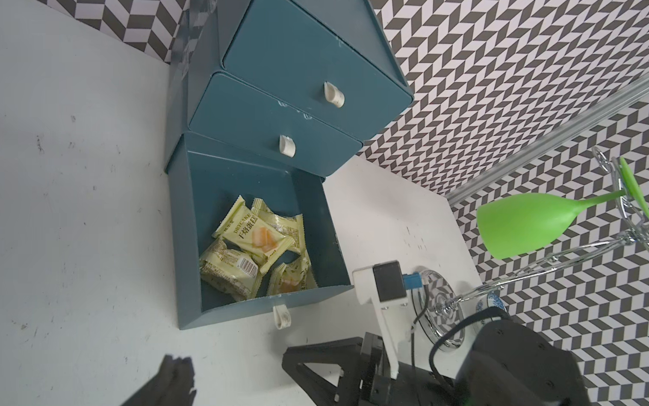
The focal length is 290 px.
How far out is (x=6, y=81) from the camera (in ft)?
0.870

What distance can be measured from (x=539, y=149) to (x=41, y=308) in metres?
1.038

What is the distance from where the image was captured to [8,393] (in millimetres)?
185

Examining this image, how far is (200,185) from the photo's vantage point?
356 mm

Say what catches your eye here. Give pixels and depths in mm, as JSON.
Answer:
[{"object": "teal drawer chest", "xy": [294, 59], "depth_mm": 242}]

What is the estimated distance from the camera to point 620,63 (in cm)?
64.2

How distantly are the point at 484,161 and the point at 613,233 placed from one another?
319mm

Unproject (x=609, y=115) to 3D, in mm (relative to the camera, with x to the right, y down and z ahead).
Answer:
(696, -204, 731)

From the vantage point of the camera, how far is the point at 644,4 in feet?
1.709

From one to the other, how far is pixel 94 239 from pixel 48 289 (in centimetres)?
5.0

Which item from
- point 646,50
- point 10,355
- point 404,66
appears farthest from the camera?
point 646,50

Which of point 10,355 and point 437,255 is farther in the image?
point 437,255

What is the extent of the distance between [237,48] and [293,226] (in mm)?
231

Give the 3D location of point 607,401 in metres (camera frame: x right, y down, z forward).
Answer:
(0.631, 0.414, 0.675)

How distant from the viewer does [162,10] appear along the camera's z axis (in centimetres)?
36.7

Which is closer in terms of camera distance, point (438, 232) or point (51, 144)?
point (51, 144)

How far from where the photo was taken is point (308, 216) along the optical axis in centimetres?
42.3

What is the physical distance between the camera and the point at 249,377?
0.973 ft
